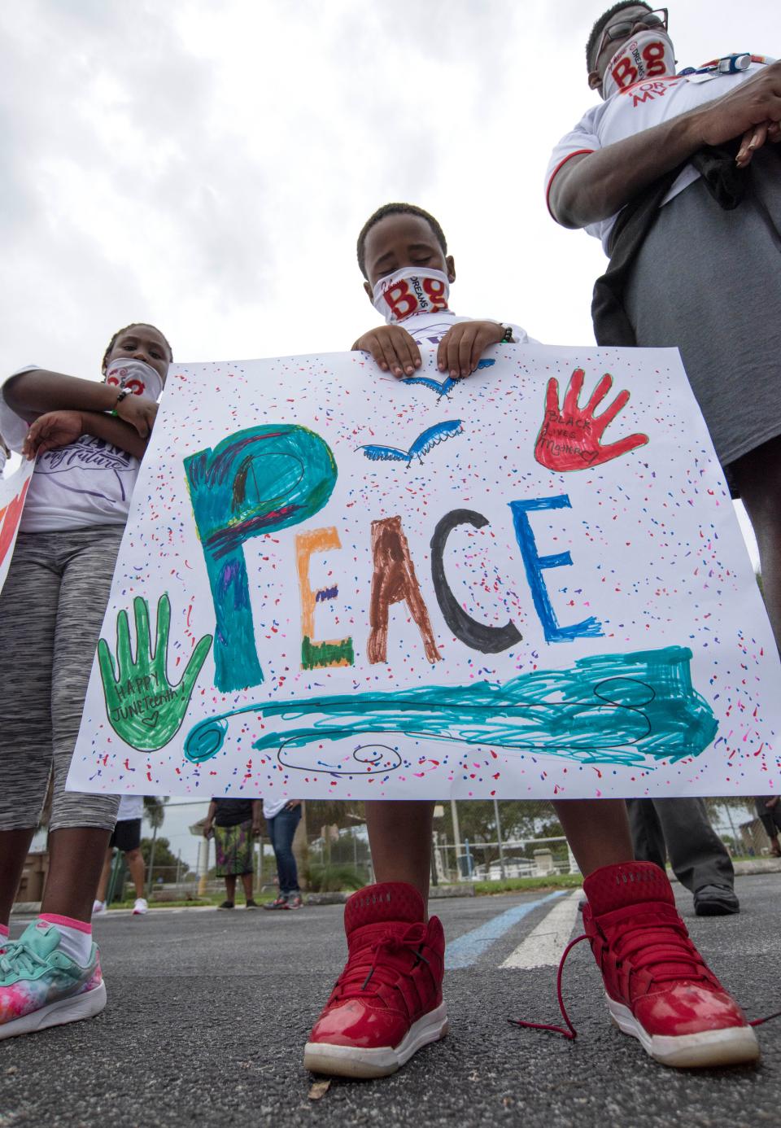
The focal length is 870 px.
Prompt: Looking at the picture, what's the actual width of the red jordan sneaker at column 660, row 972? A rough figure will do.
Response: 103 millimeters

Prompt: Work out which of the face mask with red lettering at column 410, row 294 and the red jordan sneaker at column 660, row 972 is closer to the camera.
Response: the red jordan sneaker

